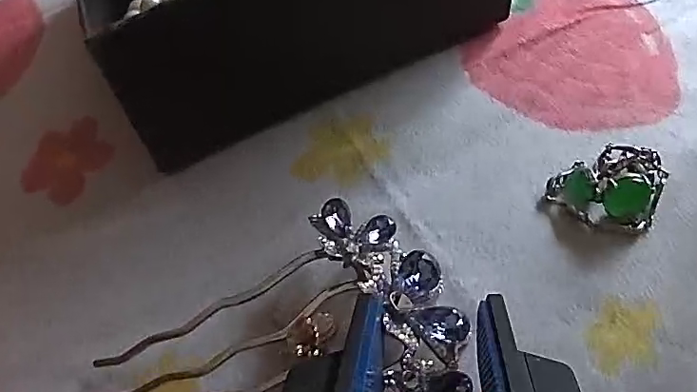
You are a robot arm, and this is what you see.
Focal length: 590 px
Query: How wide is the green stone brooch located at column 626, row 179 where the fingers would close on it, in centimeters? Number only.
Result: 2.7
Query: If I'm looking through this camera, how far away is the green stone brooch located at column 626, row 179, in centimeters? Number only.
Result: 15.3
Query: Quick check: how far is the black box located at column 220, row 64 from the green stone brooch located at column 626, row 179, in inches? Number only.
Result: 4.4
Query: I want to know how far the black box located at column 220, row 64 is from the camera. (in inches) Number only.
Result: 5.6
